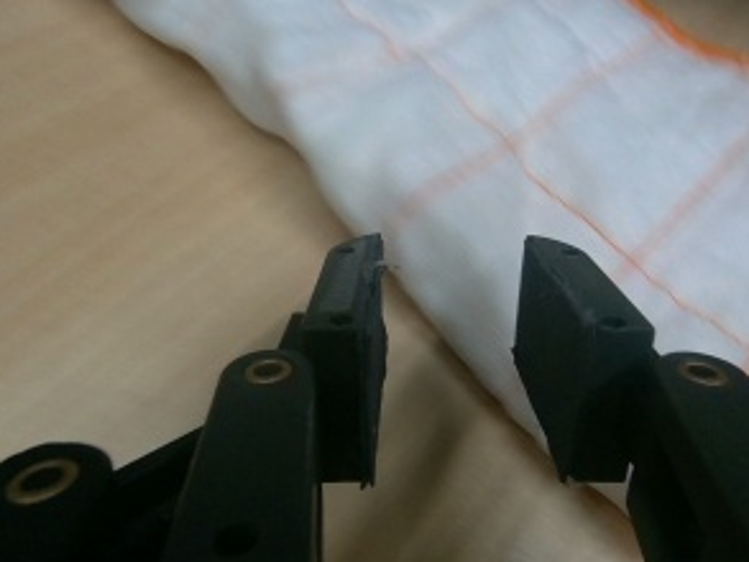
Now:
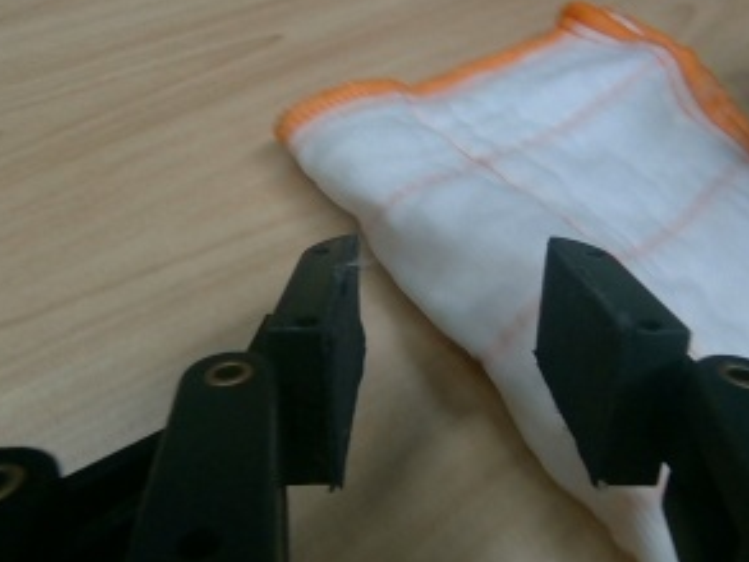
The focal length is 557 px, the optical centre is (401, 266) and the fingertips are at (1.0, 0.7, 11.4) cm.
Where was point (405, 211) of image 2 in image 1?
out of view
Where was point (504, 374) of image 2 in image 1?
[211, 59]
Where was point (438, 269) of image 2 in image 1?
out of view
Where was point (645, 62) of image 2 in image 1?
out of view
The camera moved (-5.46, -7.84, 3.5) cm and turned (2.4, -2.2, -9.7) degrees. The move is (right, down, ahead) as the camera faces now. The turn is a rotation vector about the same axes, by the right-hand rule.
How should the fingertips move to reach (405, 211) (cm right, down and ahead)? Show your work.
Same point in image 1: out of view, so can't triangulate
Depth by eye ≈ 13.8 cm
Right of the camera = (x - centre x) × depth / focal length = (405 - 401) × 13.8 / 557 = 0.1 cm
Down from the camera = (y - centre y) × depth / focal length = (211 - 266) × 13.8 / 557 = -1.4 cm
Offset = (right, down, depth) - fingertips = (0.1, -1.4, 13.8) - (1.0, 0.7, 11.4) = (-0.9, -2.1, 2.4) cm
Would the fingertips close on that exact spot? no
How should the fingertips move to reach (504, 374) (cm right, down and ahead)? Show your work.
Same point in image 1: (211, 59)
Lens distortion: small
Without the rotation = (211, 59) rotated by (-2.4, 2.2, 9.7) degrees = (272, 61)
Disparity in y = 61 - 374 = -313 px
Pixels from centre = 61 - 266 = -205 px
Depth = (focal length × move down - pixels from centre × move ahead) / disparity = (557 × (-7.84) - (-205) × 3.5) / (-313) = (-4366.88 - (-717.5)) / (-313) = -3649.38 / (-313) = 11.7 cm
Right of the camera = (x - centre x) × depth / focal length = (504 - 401) × 11.7 / 557 = 2.2 cm
Down from the camera = (y - centre y) × depth / focal length = (374 - 266) × 11.7 / 557 = 2.3 cm
Offset = (right, down, depth) - fingertips = (2.2, 2.3, 11.7) - (1.0, 0.7, 11.4) = (1.2, 1.6, 0.3) cm
Would the fingertips close on that exact spot? maybe
